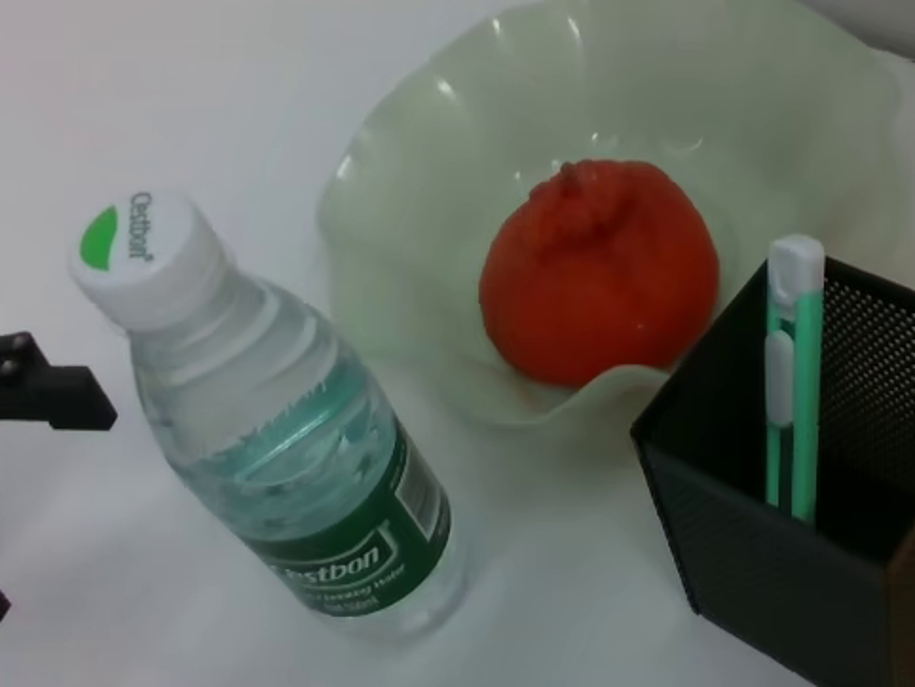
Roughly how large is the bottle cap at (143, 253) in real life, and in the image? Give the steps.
Physical size ≈ 3.3 cm
Opposite edges: (102, 212), (199, 309)
Size in the image = √((199 − 102)² + (309 − 212)²) = 137 px
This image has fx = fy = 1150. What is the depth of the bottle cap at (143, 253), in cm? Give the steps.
Depth = focal length × physical size / size in the image = 1150 × 3.3 / 137 = 27.7 cm
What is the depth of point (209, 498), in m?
0.316
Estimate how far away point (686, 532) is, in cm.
31.4
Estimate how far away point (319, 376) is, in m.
0.310
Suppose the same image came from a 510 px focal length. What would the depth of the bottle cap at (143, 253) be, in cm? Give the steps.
Depth = focal length × physical size / size in the image = 510 × 3.3 / 137 = 12.3 cm
